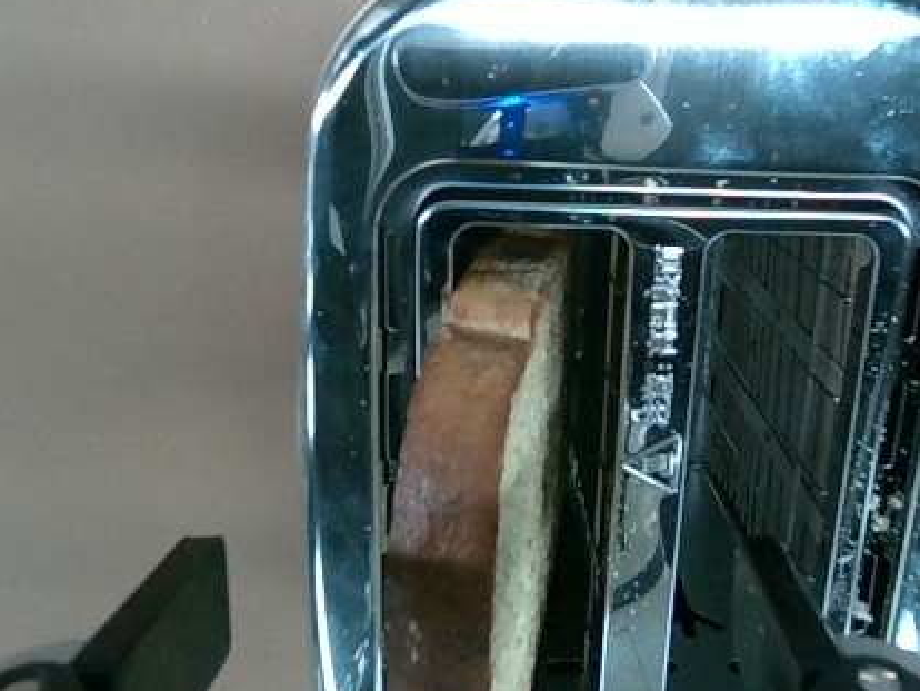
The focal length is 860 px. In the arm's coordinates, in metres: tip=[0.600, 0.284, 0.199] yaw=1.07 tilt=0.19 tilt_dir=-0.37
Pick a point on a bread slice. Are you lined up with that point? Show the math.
Bread slice: at (478, 463)
Going straight down, the gripper lands at: (484, 555)
Error right in the picture ≈ 0.000 m
Error up in the picture ≈ 0.029 m
Picture right, in the arm's axes = (cos(yaw), sin(yaw)) = (cos(1.07), sin(1.07)) = (0.480, 0.877)
Picture up, in the arm's axes = (-sin(yaw), cos(yaw)) = (-0.877, 0.480)
Move = error right × picture right + error up × picture up = 0.000 × (0.480, 0.877) + 0.029 × (-0.877, 0.480) = (-0.025, 0.014) m
Goal = tip + move = (0.600, 0.284) + (-0.025, 0.014) = (0.575, 0.298) m
Distance to move = √((-0.025)² + 0.014²) = 0.029 m
Lined up (within 0.02 m)? 0.029 ≥ 0.02, so no
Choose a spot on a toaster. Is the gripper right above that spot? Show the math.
Toaster: at (765, 136)
Going straight down, the gripper lands at: (484, 555)
Error right in the picture ≈ 0.057 m
Error up in the picture ≈ 0.075 m
Picture right, in the arm's axes = (cos(yaw), sin(yaw)) = (cos(1.07), sin(1.07)) = (0.480, 0.877)
Picture up, in the arm's axes = (-sin(yaw), cos(yaw)) = (-0.877, 0.480)
Move = error right × picture right + error up × picture up = 0.057 × (0.480, 0.877) + 0.075 × (-0.877, 0.480) = (-0.038, 0.086) m
Goal = tip + move = (0.600, 0.284) + (-0.038, 0.086) = (0.562, 0.370) m
Distance to move = √((-0.038)² + 0.086²) = 0.094 m
Lined up (within 0.02 m)? 0.094 ≥ 0.02, so no
